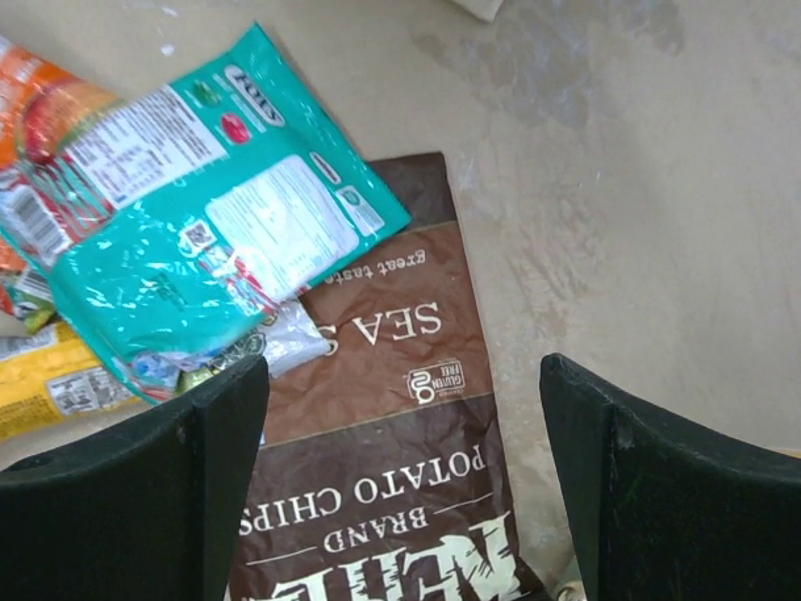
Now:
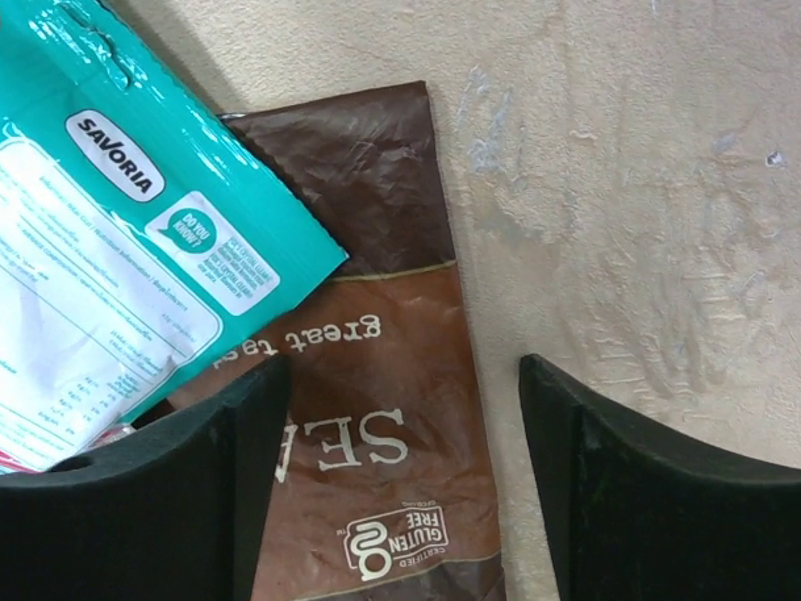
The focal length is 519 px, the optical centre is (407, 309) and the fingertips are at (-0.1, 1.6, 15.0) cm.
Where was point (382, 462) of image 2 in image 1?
[427, 332]
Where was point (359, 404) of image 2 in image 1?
[414, 300]
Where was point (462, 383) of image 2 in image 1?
[466, 283]
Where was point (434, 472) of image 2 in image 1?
[456, 338]
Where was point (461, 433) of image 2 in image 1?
[468, 313]
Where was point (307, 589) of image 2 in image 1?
[386, 410]
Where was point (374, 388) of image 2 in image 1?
[421, 290]
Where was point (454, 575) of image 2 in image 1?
[469, 406]
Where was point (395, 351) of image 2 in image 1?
[432, 267]
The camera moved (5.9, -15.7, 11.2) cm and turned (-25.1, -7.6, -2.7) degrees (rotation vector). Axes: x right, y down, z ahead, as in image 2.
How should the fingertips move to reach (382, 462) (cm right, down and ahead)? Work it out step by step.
Match in image 1: (427, 332)
Lens distortion: small
With the camera's turn undone = (427, 332) rotated by (25.1, 7.6, 2.7) degrees = (507, 94)
Shift in y = 94 − 462 = -368 px
Pixels from centre = 94 − 309 = -215 px
Depth = (focal length × move down − pixels from centre × move ahead) ÷ shift = (519 × (-15.7) − (-215) × 11.2) ÷ (-368) = (-8148.3 − (-2408)) ÷ (-368) = -5740.3 ÷ (-368) = 15.6 cm
Right of the camera = (x − centre x) × depth ÷ focal length = (382 − 407) × 15.6 ÷ 519 = -0.8 cm
Down from the camera = (y − centre y) × depth ÷ focal length = (462 − 309) × 15.6 ÷ 519 = 4.6 cm
From the fingertips = (right, down, depth) − fingertips = (-0.8, 4.6, 15.6) − (-0.1, 1.6, 15.0) = (-0.7, 3.0, 0.6) cm
Would closing now pinch that exact spot? no
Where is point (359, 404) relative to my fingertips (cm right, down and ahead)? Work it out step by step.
Match in image 1: (414, 300)
Lens distortion: small
With the camera's turn undone = (414, 300) rotated by (25.1, 7.6, 2.7) degrees = (496, 55)
Shift in y = 55 − 404 = -349 px
Pixels from centre = 55 − 309 = -254 px
Depth = (focal length × move down − pixels from centre × move ahead) ÷ shift = (519 × (-15.7) − (-254) × 11.2) ÷ (-349) = (-8148.3 − (-2844.8)) ÷ (-349) = -5303.5 ÷ (-349) = 15.2 cm
Right of the camera = (x − centre x) × depth ÷ focal length = (359 − 407) × 15.2 ÷ 519 = -1.4 cm
Down from the camera = (y − centre y) × depth ÷ focal length = (404 − 309) × 15.2 ÷ 519 = 2.8 cm
From the fingertips = (right, down, depth) − fingertips = (-1.4, 2.8, 15.2) − (-0.1, 1.6, 15.0) = (-1.3, 1.2, 0.2) cm
Would closing now pinch that exact spot? yes
